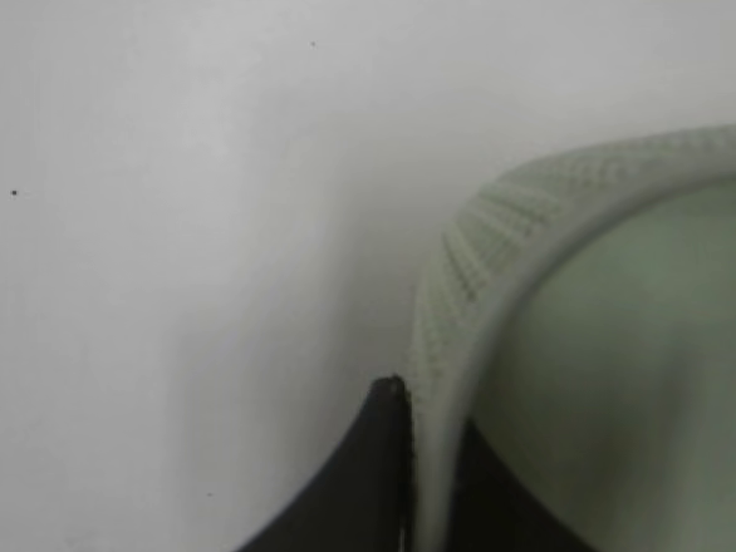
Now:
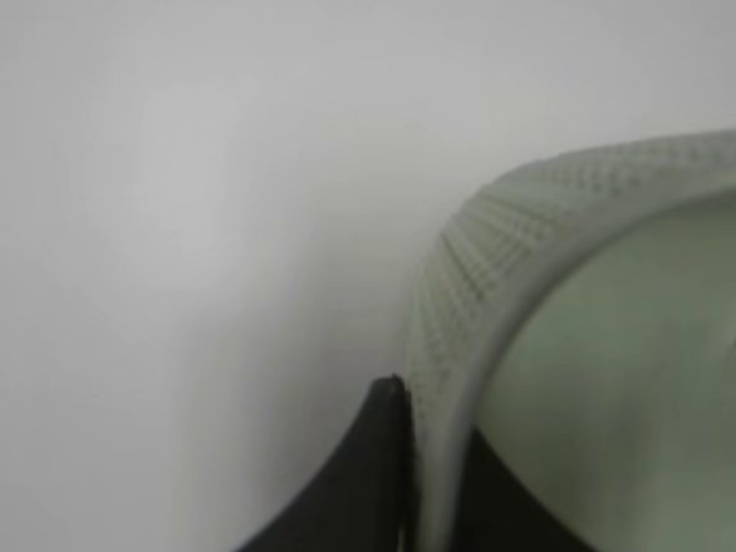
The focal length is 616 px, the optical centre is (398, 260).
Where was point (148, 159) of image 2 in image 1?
out of view
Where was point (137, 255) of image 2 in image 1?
out of view
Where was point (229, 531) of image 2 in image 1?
[323, 334]
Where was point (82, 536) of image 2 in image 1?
[139, 321]
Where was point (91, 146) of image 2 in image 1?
out of view
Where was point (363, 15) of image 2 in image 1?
out of view
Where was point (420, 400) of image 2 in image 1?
on the gripper
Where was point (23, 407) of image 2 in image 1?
[62, 143]
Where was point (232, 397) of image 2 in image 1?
[333, 160]
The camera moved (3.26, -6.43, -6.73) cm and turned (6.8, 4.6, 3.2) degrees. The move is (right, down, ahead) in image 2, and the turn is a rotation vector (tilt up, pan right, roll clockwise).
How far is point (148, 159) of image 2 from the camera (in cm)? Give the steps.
Same point in image 1: out of view, so can't triangulate
Depth ~ 25.0 cm
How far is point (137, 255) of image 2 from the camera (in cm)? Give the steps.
Same point in image 1: out of view, so can't triangulate
Depth ~ 25.1 cm
